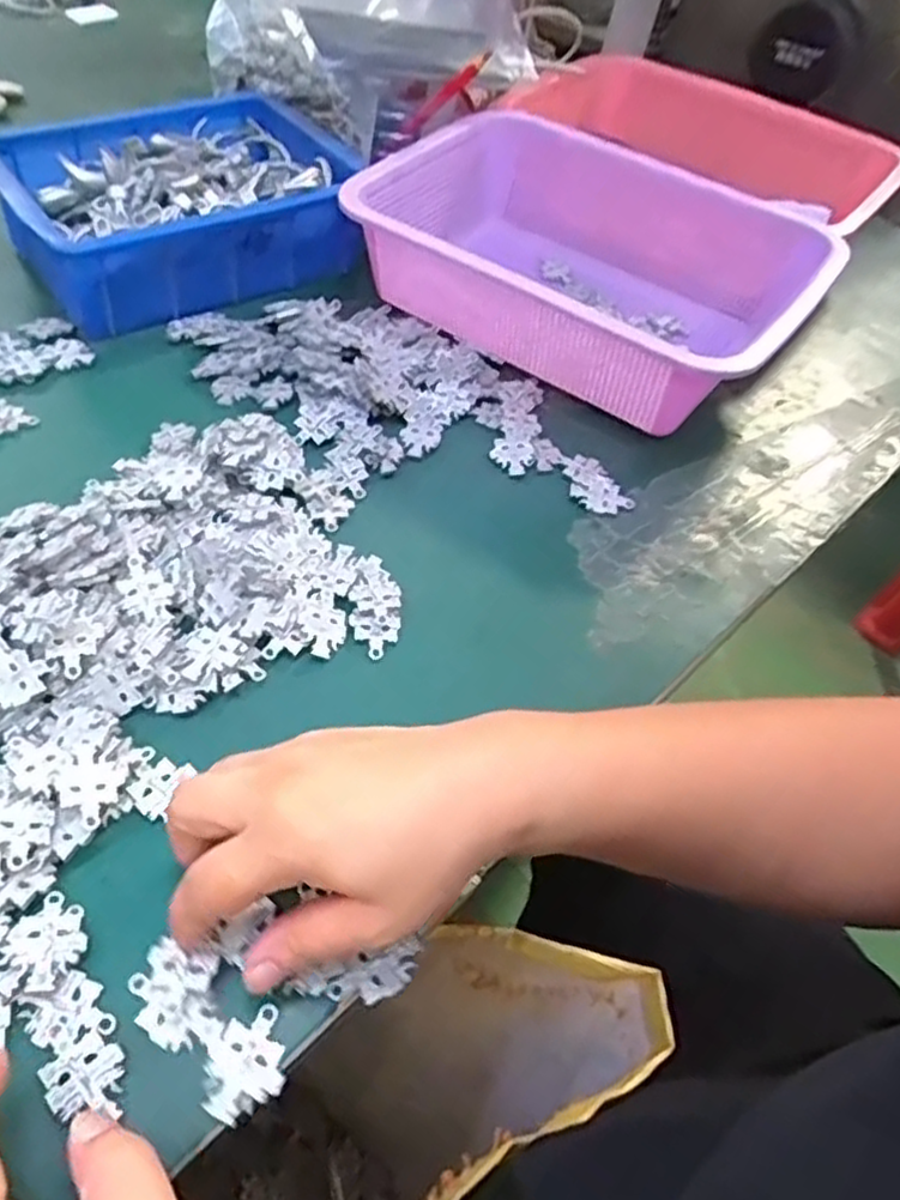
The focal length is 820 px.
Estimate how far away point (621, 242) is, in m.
0.549
